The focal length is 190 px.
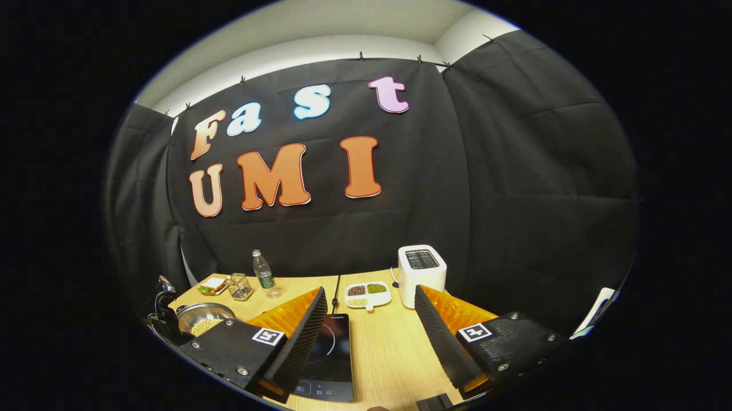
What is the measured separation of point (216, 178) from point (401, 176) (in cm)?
91.5

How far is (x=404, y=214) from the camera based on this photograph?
0.791 m

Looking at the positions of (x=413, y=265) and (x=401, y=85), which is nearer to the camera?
(x=413, y=265)

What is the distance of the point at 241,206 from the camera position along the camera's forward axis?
713 millimetres

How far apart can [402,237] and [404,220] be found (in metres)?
0.089

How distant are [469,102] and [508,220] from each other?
2.246 feet

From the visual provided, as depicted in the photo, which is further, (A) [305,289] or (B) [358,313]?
(A) [305,289]

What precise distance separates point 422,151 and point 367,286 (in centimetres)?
67.6

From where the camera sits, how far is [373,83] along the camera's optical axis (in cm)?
71.0

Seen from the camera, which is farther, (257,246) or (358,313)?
(257,246)

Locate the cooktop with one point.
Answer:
[329,357]

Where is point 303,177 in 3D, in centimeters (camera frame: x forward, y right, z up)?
(72.9, -26.8, 15.9)

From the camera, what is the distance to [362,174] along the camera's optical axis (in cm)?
75.4

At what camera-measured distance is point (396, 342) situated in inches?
12.25

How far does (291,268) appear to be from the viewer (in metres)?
0.770

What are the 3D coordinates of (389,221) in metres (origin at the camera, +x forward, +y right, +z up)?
(0.788, 0.100, -0.054)

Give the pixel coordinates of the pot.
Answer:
(201, 314)

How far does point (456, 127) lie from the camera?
76.2 centimetres

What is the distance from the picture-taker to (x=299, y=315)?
9.5 centimetres
